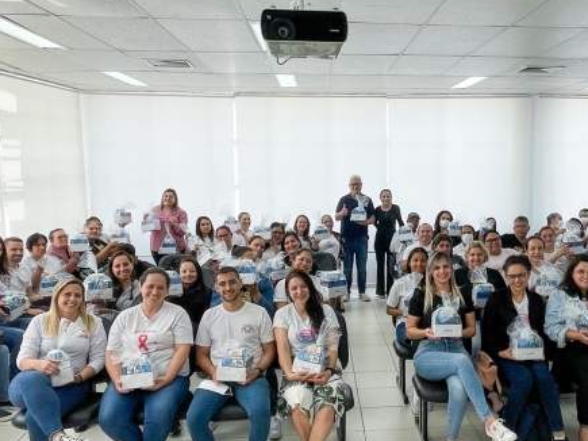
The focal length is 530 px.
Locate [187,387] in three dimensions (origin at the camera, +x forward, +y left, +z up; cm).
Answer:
(317, 60, -97)

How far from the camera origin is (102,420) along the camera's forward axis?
302 centimetres

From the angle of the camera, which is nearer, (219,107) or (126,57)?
(126,57)

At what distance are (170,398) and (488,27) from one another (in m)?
3.37

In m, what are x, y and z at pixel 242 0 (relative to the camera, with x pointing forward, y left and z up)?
(3.46, 0.29, 1.37)

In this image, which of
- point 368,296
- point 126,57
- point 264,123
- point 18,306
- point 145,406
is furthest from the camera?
point 264,123

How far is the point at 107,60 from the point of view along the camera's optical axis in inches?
225

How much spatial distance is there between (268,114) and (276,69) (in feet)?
7.22

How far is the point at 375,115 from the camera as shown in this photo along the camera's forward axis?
8131mm

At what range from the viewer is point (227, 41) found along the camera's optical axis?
15.2ft

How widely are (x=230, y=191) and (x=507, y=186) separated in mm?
4359

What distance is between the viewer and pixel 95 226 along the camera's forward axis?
6062mm

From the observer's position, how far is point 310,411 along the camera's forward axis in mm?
2981

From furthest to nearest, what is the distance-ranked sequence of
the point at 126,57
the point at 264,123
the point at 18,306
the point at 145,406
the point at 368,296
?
1. the point at 264,123
2. the point at 368,296
3. the point at 126,57
4. the point at 18,306
5. the point at 145,406

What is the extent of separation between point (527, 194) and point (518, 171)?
40 centimetres

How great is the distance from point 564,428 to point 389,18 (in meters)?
3.04

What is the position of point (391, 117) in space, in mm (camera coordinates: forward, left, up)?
(8117, -1539, 1604)

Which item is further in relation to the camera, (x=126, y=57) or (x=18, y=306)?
(x=126, y=57)

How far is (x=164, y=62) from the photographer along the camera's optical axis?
577 cm

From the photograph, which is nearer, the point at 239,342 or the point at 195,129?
the point at 239,342

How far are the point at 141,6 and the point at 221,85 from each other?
12.2ft

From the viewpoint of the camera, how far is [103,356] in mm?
3308

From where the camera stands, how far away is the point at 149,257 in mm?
8506
